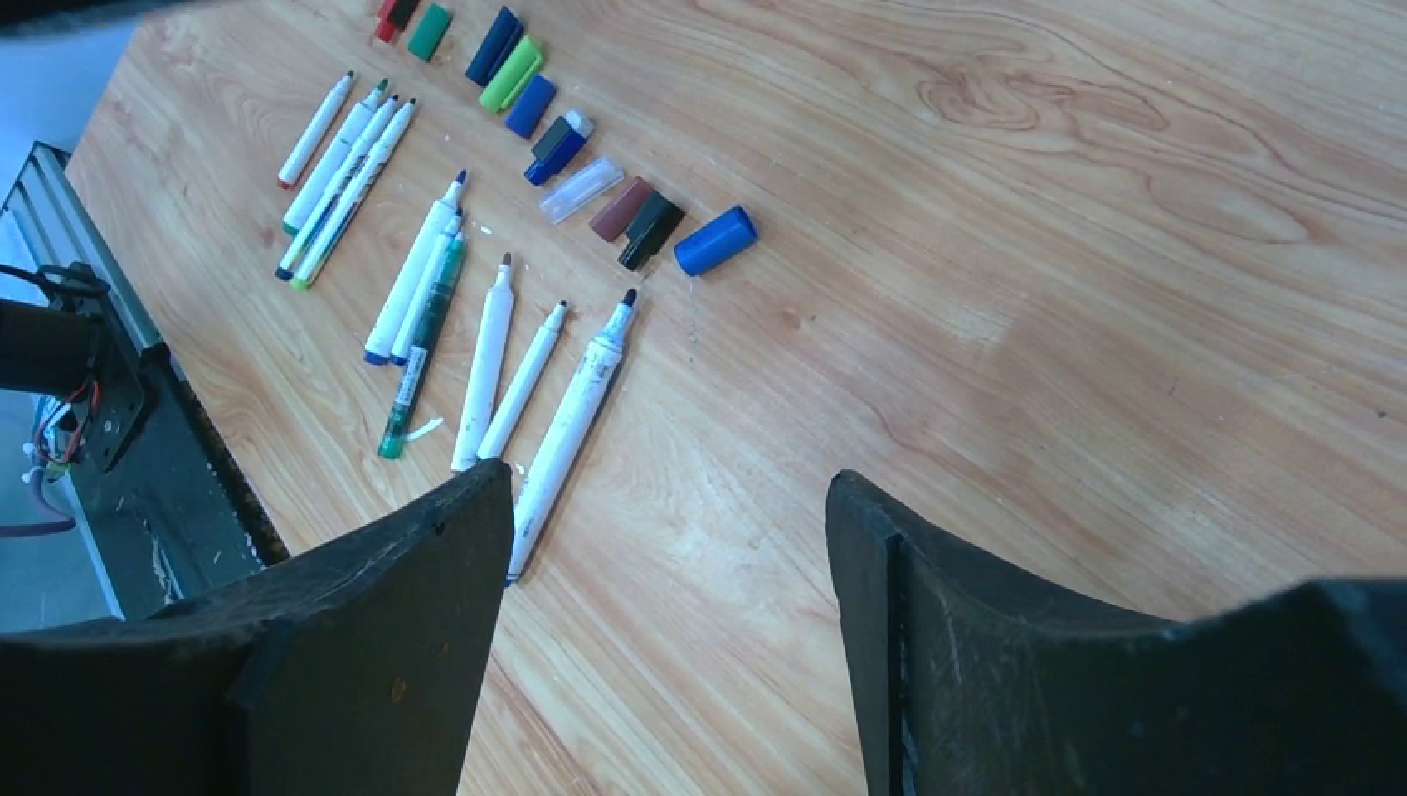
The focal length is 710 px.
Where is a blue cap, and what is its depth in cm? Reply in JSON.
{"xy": [725, 236], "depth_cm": 27.7}
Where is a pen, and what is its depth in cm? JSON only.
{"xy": [447, 274], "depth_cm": 36.0}
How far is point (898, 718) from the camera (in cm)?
9.6
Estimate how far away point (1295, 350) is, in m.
0.20
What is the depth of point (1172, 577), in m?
0.20
